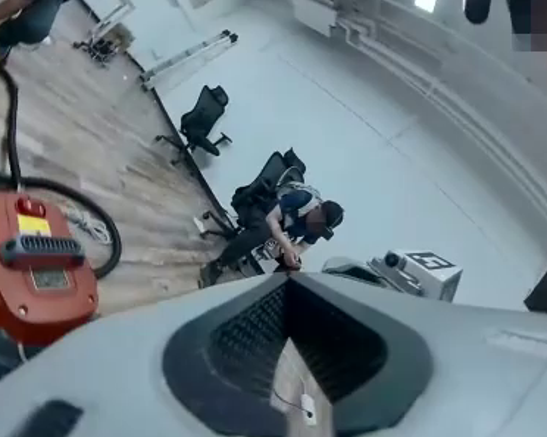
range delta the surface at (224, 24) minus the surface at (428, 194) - 143 cm
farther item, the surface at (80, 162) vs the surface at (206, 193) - the surface at (206, 193)
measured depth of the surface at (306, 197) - 160 cm
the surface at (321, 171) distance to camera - 254 cm
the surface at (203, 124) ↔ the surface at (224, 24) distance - 299 cm
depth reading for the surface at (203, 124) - 286 cm
